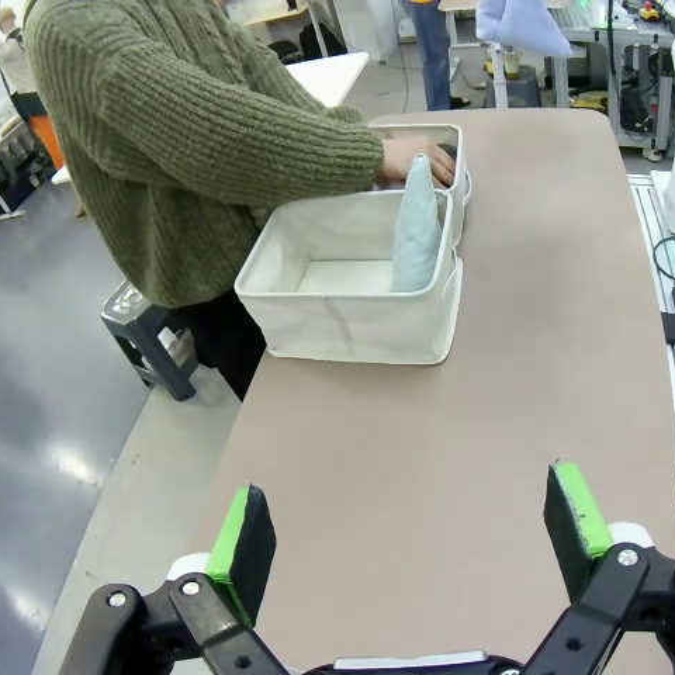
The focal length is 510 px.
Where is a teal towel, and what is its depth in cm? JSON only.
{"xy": [416, 235], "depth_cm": 67.6}
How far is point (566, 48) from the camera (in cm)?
73.3
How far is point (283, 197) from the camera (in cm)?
65.9
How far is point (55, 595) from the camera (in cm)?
151.0
